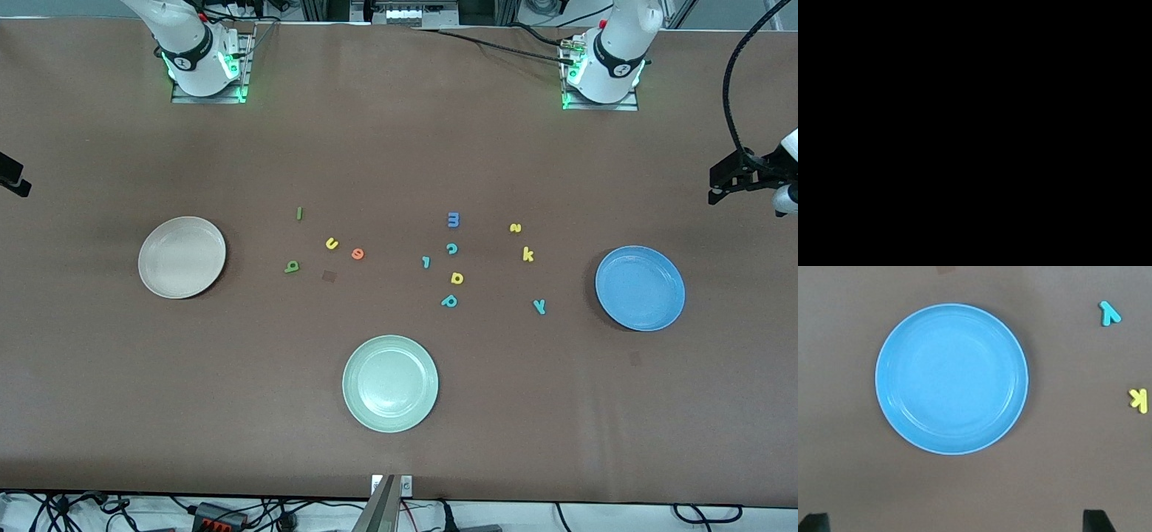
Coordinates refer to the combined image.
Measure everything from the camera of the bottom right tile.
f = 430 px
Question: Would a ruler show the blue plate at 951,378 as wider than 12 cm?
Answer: Yes.

